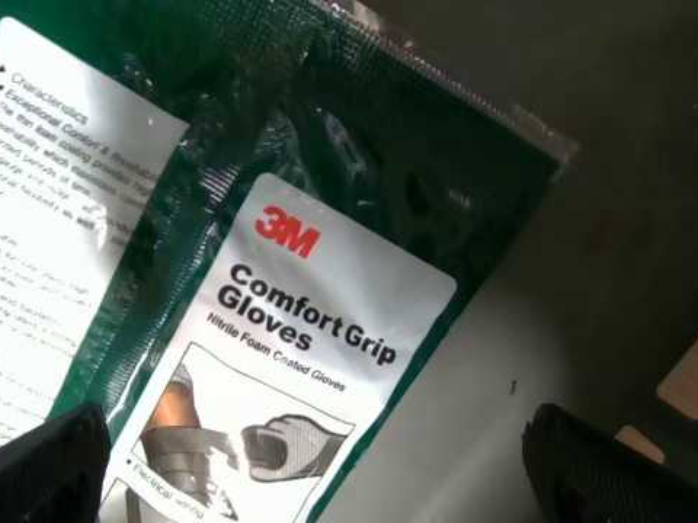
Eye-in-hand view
Range to the spot at pixel 60,423 (cm)? Answer in a sentence. The spot at pixel 60,423 lies at roughly 7.8 cm from the camera.
Range to the spot at pixel 524,392 (cm)? Answer in a sentence. Relative to the camera, the spot at pixel 524,392 sits at a depth of 14.9 cm.
What's the distance from my viewpoint to the spot at pixel 576,381 (cm)? Answer in a sentence. The spot at pixel 576,381 lies at roughly 15.0 cm from the camera.
Could you estimate how far the spot at pixel 87,427 is from the camera (cm)? Answer in a sentence. The distance from the camera to the spot at pixel 87,427 is 8.6 cm.
Please report the distance between the lens and the spot at pixel 458,496. [cm] Answer in a sentence. The image puts the spot at pixel 458,496 at a depth of 15.4 cm.
How far would I have to move to get from the spot at pixel 557,456 to the spot at pixel 524,392 in a straight line (cm)? Answer in a sentence. Between the spot at pixel 557,456 and the spot at pixel 524,392, the distance is 6.6 cm.
